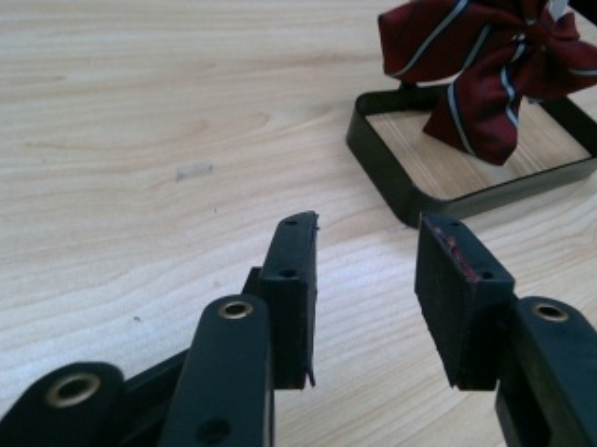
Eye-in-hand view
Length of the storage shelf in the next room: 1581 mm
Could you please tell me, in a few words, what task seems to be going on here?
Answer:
Picking up or placing a bow
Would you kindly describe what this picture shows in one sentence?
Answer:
A black two-jaw gripper is open above a pale wood-grain table, with a dark red striped bow on a dark rectangular frame at the upper right.
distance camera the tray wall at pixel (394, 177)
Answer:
approx. 239 millimetres
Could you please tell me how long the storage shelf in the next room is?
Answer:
The storage shelf in the next room is 1581 mm long.
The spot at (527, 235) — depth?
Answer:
approx. 259 millimetres
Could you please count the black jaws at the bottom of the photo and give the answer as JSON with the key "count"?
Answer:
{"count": 2}
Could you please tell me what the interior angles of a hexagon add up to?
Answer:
The interior angles of a hexagon add up to 720 degrees.
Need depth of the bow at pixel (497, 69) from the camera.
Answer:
approx. 246 millimetres
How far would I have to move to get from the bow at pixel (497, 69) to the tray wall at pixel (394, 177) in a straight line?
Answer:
approx. 98 millimetres
